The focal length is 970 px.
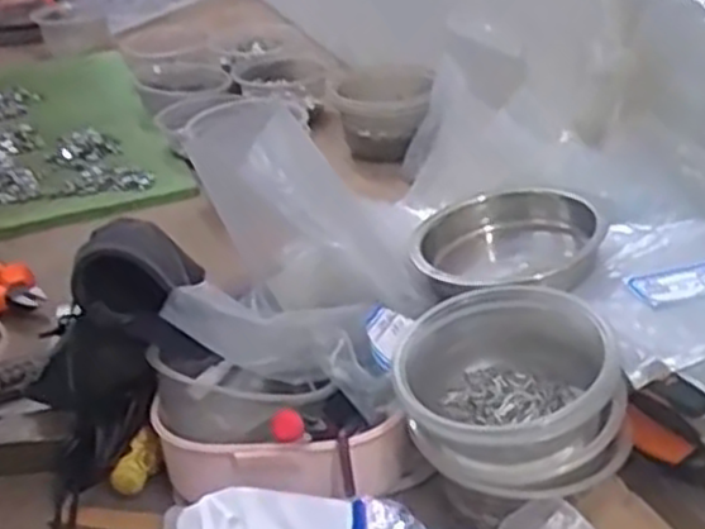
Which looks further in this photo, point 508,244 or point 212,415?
point 508,244

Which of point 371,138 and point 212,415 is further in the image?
point 371,138

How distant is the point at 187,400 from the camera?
0.579 meters

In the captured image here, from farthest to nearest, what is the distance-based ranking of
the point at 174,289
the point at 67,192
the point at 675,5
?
1. the point at 67,192
2. the point at 675,5
3. the point at 174,289

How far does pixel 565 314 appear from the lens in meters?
0.561

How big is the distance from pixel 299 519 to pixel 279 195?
189 mm

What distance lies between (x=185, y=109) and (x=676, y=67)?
0.557 metres

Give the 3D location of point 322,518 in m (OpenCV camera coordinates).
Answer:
(-0.016, 0.132, 0.507)

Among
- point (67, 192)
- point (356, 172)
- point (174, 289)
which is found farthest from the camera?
point (356, 172)

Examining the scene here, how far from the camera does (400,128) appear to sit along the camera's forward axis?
98.0 cm

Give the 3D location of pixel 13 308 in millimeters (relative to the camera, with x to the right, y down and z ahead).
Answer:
(-265, 34, 753)

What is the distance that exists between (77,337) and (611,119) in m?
0.377

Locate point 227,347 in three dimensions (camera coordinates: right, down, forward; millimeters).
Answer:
(-76, 50, 591)

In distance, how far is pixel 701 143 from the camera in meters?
0.620

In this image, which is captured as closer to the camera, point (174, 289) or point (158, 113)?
point (174, 289)

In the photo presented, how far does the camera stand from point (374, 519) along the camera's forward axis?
51.3cm

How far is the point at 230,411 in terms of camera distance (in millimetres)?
589

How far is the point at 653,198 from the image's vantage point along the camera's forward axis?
642 mm

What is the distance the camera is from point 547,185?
26.85 inches

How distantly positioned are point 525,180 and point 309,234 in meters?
0.167

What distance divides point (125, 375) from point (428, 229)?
8.85 inches

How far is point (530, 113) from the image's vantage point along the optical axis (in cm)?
68.1

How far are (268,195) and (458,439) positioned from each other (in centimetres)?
18.7
